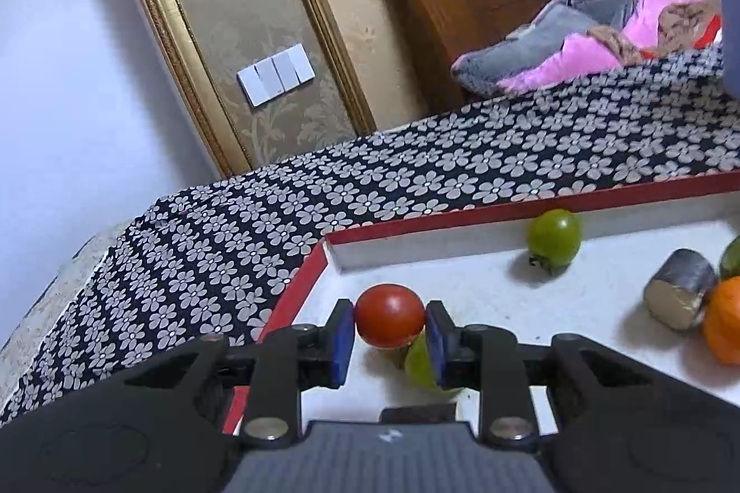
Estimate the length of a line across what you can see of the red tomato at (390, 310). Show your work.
True size ≈ 2.2 cm
Opposite edges: (390, 283), (390, 349)
Size in pixels = 349 − 283 = 66 px
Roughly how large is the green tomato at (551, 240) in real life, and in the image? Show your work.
True size ≈ 3.8 cm
Opposite edges: (536, 264), (570, 211)
Size in pixels = √((570 − 536)² + (264 − 211)²) = 63 px
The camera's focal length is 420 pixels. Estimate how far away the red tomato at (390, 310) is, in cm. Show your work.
Depth = focal length × true size ÷ size in pixels = 420 × 2.2 ÷ 66 = 14.0 cm
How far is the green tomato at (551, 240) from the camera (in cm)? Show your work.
Depth = focal length × true size ÷ size in pixels = 420 × 3.8 ÷ 63 = 25.3 cm
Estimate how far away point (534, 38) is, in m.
1.122
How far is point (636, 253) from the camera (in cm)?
23.0
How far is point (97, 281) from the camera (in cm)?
48.5
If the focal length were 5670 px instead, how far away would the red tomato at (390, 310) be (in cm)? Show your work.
Depth = focal length × true size ÷ size in pixels = 5670 × 2.2 ÷ 66 = 189.0 cm
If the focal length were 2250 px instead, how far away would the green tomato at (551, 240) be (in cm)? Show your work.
Depth = focal length × true size ÷ size in pixels = 2250 × 3.8 ÷ 63 = 135.7 cm
